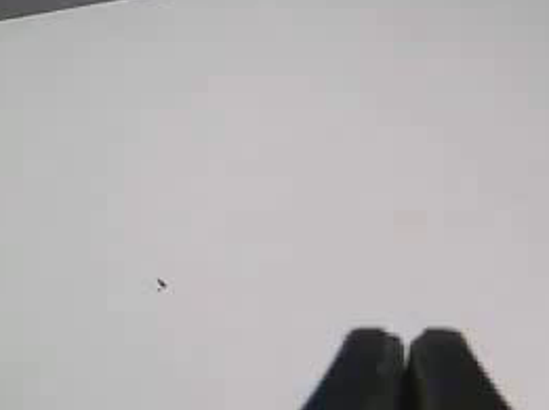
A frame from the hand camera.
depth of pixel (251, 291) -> 0.396 m
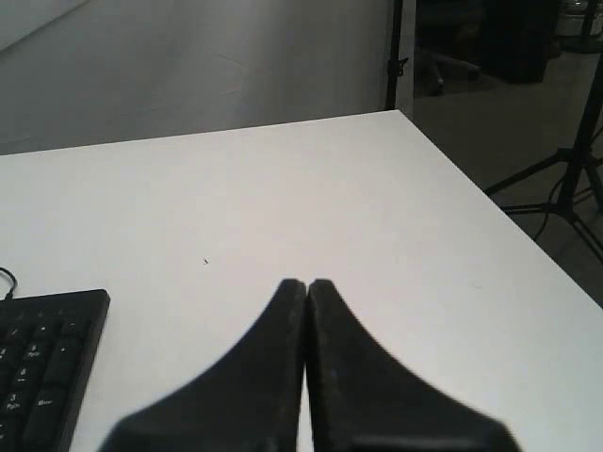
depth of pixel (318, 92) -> 1.043 m
